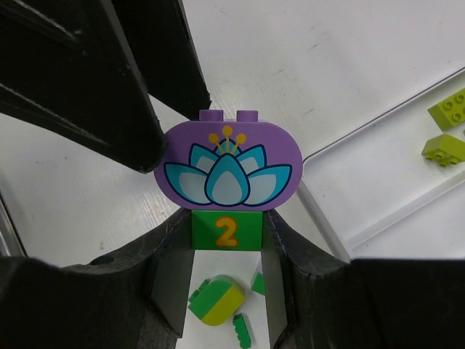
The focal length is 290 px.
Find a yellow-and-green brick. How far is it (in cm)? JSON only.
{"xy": [220, 294], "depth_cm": 29.5}
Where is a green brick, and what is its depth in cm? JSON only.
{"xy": [229, 230], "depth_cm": 12.8}
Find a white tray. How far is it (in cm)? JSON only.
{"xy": [380, 201], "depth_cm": 33.0}
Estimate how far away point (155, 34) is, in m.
0.135
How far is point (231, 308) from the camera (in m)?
0.293
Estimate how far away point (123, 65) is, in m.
0.073
